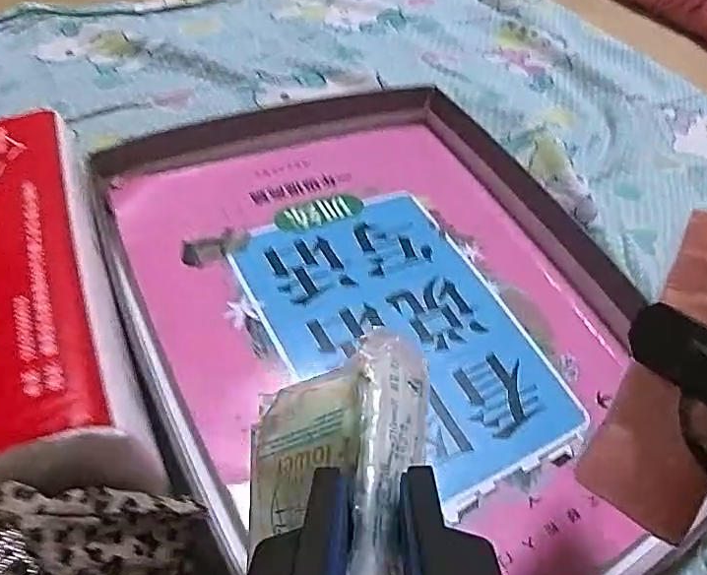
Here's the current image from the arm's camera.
* **distance from camera to pixel 103,352:** 0.171 m.
* **camera-nearest of pixel 521,369 and pixel 354,476:** Pixel 354,476.
* **closer one (pixel 378,358, pixel 133,316):** Pixel 378,358.
* **pixel 454,367 distance from lens:** 0.271 m.
* **3D distance between pixel 378,358 and pixel 354,476:** 0.027 m.
